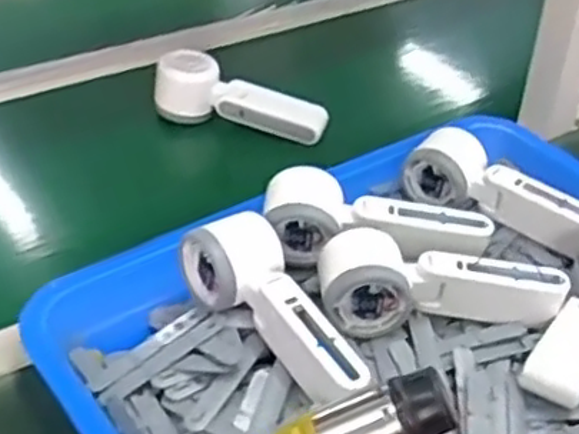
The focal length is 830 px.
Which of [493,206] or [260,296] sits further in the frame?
[493,206]

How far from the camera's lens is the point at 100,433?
0.484m

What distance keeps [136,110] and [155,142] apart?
3.7cm

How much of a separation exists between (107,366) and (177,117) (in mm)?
344

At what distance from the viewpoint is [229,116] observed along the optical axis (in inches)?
32.09

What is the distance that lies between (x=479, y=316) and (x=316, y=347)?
0.443ft

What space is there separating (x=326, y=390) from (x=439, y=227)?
167 mm

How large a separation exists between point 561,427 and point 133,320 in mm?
301

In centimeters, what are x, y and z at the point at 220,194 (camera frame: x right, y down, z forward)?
(-7.2, -2.3, 87.2)

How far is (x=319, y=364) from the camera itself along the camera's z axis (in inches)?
19.71

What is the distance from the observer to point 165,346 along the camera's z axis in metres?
0.548

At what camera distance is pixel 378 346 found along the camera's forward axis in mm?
553

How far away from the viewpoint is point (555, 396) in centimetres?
51.5

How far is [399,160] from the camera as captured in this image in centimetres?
70.1

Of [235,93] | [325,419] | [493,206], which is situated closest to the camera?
[325,419]

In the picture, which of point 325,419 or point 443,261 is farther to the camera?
point 443,261

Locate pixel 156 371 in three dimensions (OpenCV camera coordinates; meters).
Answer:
(-0.086, 0.100, 0.536)

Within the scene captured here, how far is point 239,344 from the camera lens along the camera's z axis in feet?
1.806

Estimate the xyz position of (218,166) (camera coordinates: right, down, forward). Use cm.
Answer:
(-7.4, -5.2, 86.1)

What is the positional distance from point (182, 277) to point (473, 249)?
0.704 feet

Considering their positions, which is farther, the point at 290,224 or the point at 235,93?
the point at 235,93

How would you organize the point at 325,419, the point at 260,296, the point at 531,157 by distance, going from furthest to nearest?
the point at 531,157 > the point at 260,296 > the point at 325,419

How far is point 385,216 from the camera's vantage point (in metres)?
0.606
